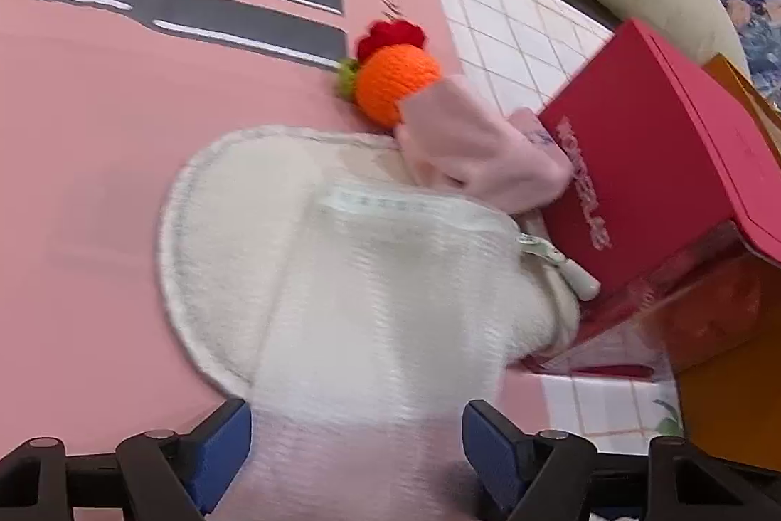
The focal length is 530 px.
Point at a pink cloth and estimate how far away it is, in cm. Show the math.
Pixel: (456, 143)
Opposite edges: (401, 110), (562, 191)
Apparent size = sqrt((562 - 401)**2 + (191 - 110)**2) = 180 px
Actual size ~ 7.0 cm
Depth = focal length * actual size / apparent size = 530 * 7.0 / 180 = 20.6 cm
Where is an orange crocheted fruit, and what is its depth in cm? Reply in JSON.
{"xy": [397, 72], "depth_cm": 22.5}
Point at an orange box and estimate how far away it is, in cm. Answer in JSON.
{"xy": [776, 381], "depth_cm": 20.9}
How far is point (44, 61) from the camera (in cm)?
18.8
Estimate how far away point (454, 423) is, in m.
0.19
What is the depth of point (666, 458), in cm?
8.2
